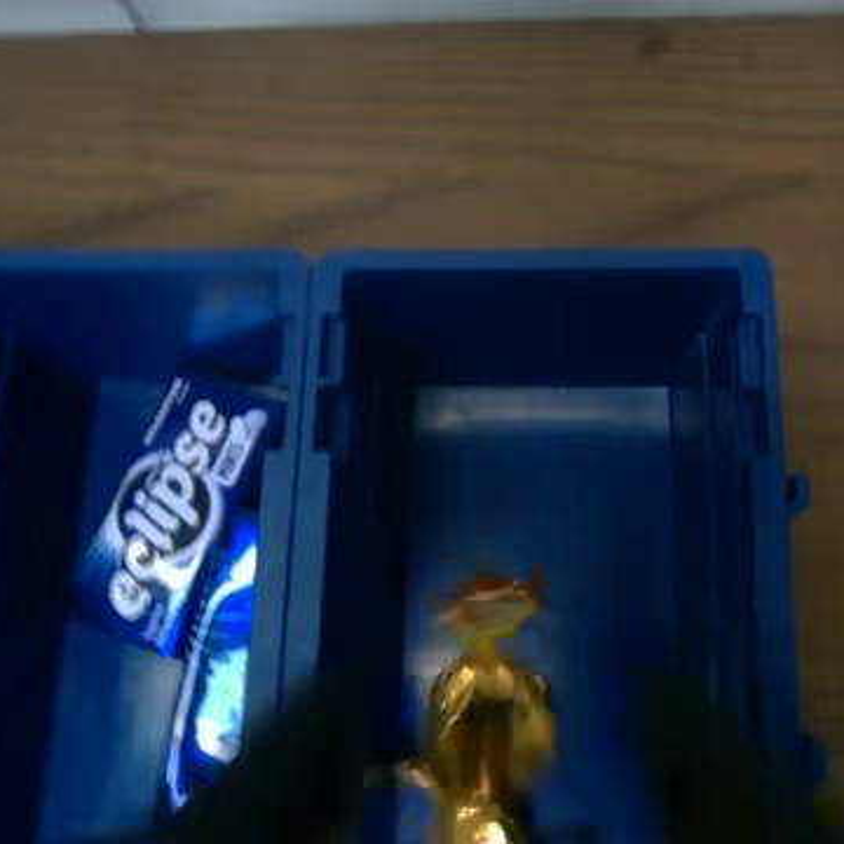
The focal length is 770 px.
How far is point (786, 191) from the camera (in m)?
0.264
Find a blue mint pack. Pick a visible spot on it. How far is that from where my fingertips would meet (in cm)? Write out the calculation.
Where the fingertips would meet: at (511, 665), depth ≈ 9.9 cm
Blue mint pack: at (193, 470), depth ≈ 21.2 cm
Ahead = object depth - fingertip depth = 21.2 - 9.9 = 11.3 cm
Right of the fingertips ≈ -8.8 cm
Down from the fingertips ≈ -1.9 cm
Total distance = sqrt(ahead^2 + right^2 + down^2) = sqrt(11.3^2 + (-8.8)^2 + (-1.9)^2) = 14.4 cm
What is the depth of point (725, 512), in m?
0.174
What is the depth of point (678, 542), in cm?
22.6
